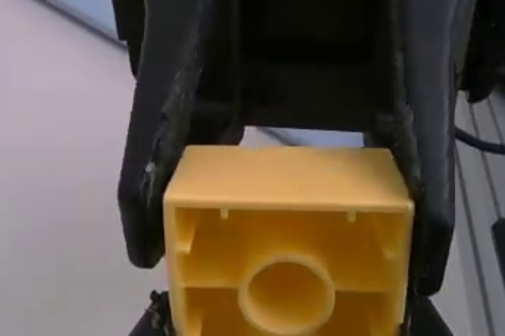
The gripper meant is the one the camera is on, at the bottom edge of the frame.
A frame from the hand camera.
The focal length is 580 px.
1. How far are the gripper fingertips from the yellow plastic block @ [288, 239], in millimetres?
About 30 millimetres.
